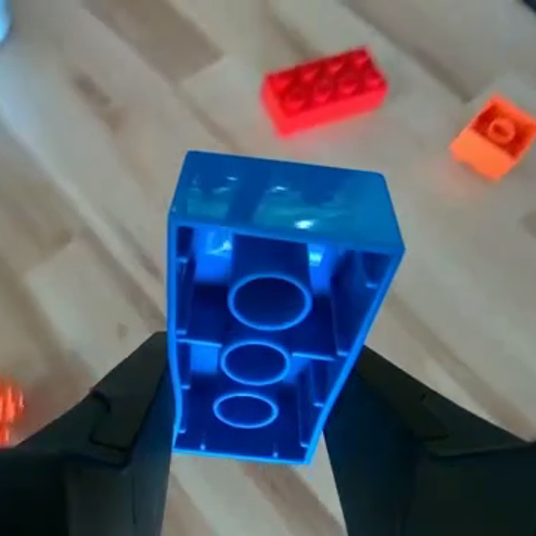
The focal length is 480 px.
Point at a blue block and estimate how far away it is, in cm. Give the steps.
Location: (256, 297)
Edge pixels: (168, 299), (370, 322)
Apparent size = sqrt((370 - 168)^2 + (322 - 299)^2) = 203 px
Physical size ≈ 3.0 cm
Distance = focal length * physical size / apparent size = 480 * 3.0 / 203 = 7.1 cm
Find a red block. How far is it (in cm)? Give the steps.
Location: (329, 88)
Edge pixels: (266, 107), (381, 74)
Apparent size = sqrt((381 - 266)^2 + (107 - 74)^2) = 120 px
Physical size ≈ 6.7 cm
Distance = focal length * physical size / apparent size = 480 * 6.7 / 120 = 26.8 cm
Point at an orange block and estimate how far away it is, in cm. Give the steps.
Location: (492, 143)
Edge pixels: (474, 119), (519, 158)
Apparent size = sqrt((519 - 474)^2 + (158 - 119)^2) = 60 px
Physical size ≈ 3.1 cm
Distance = focal length * physical size / apparent size = 480 * 3.1 / 60 = 24.8 cm
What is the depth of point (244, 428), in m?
0.093
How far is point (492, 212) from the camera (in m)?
0.261
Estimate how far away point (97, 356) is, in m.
0.228
